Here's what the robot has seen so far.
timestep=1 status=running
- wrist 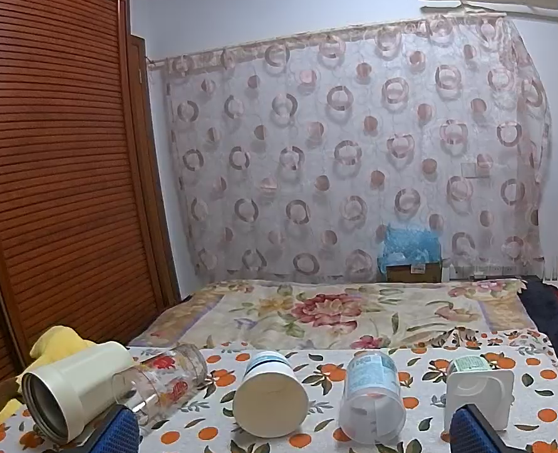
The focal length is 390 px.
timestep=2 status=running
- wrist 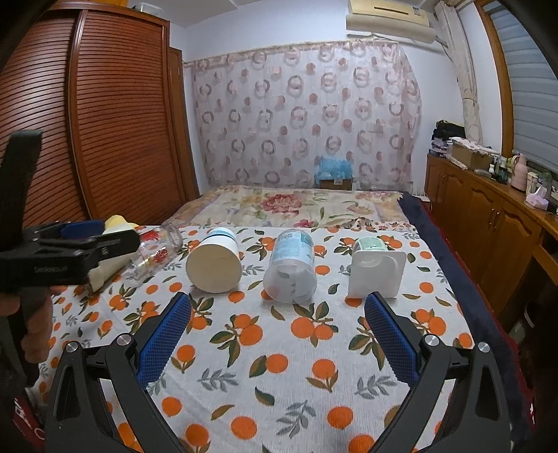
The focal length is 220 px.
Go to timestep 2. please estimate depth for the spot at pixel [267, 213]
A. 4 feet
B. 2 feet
A.
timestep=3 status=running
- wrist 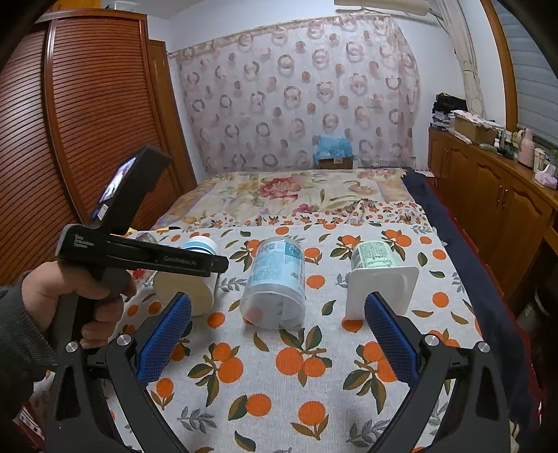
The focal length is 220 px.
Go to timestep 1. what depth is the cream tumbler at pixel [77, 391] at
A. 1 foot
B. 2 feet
A.
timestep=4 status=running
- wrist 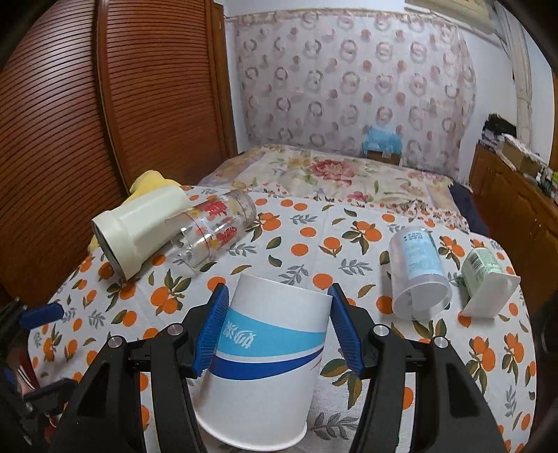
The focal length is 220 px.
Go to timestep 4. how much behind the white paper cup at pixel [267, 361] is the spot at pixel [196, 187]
1 foot
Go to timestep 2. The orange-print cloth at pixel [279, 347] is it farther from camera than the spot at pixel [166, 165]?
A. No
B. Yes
A.
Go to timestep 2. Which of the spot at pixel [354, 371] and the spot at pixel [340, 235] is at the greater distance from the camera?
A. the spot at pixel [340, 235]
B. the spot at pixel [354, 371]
A.
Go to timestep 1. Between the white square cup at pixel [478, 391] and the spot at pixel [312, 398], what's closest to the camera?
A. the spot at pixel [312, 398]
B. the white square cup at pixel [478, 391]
B.
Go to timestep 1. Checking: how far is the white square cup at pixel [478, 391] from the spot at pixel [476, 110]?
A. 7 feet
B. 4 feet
A.
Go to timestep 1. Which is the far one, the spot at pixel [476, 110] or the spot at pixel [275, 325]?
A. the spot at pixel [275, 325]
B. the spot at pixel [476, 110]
B.
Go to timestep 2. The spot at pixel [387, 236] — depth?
1 foot
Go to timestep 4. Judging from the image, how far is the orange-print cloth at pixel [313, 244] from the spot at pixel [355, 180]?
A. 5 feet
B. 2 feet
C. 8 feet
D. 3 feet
D.
